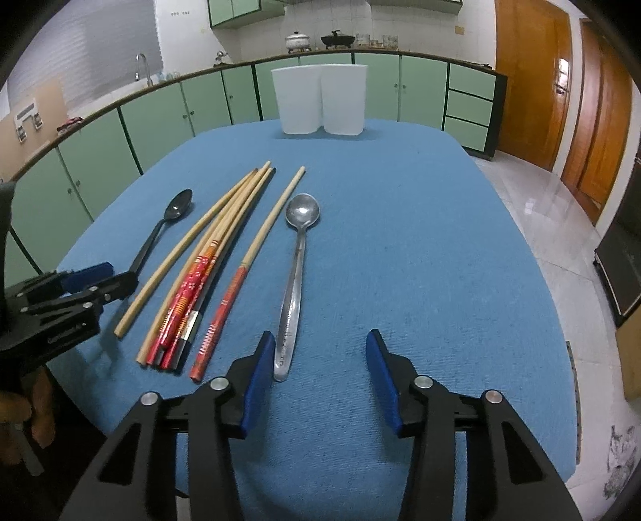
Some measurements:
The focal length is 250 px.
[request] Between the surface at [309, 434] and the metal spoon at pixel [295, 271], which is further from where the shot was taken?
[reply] metal spoon at pixel [295, 271]
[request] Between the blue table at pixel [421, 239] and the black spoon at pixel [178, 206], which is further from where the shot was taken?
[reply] black spoon
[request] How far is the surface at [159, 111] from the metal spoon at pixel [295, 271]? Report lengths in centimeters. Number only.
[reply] 169.0
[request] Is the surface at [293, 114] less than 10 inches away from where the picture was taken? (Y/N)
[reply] N
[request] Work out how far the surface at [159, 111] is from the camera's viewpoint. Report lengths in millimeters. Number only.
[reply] 1051
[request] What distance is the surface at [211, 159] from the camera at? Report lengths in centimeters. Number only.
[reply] 34.4
